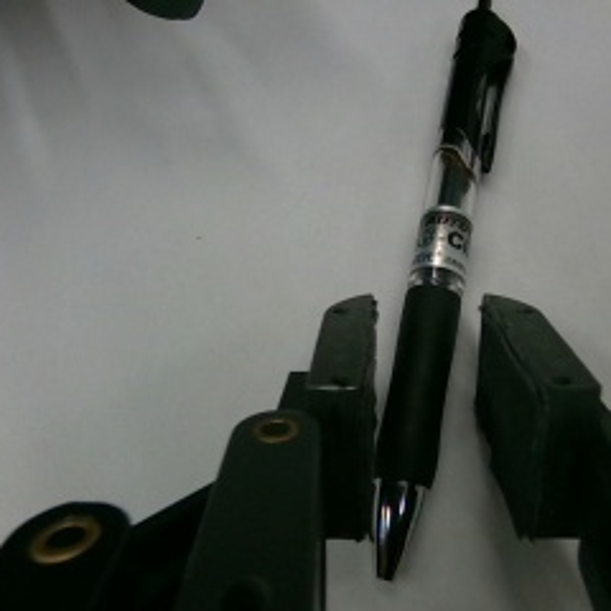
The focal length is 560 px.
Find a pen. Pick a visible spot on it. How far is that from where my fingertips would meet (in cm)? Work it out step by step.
Where the fingertips would meet: pixel (424, 337), depth ≈ 11.2 cm
Pen: pixel (406, 459), depth ≈ 9.9 cm
Forward = object depth − fingertip depth = 9.9 − 11.2 = -1.3 cm
Right of the fingertips ≈ -0.4 cm
Down from the fingertips ≈ 2.1 cm
Straight-line distance = √(forward² + right² + down²) = √((-1.3)² + (-0.4)² + 2.1²) = 2.5 cm
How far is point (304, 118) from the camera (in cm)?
15.0
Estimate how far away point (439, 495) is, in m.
0.103
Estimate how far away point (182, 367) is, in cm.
12.0
